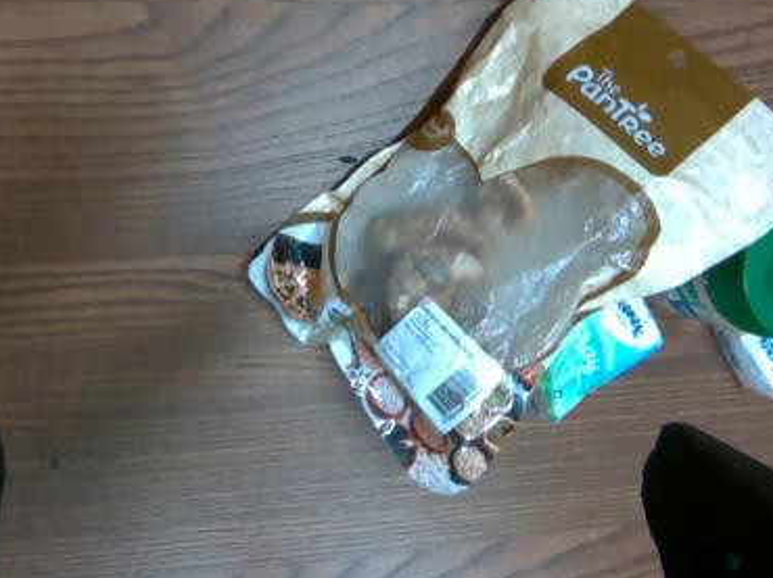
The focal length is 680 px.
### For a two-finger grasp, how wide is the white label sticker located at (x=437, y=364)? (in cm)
It measures about 4.8cm.

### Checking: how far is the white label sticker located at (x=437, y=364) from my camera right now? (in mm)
I'd estimate 293mm.

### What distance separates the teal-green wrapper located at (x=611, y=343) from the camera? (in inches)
Around 13.1in.

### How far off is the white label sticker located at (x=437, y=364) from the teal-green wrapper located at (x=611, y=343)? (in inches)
roughly 4.0in

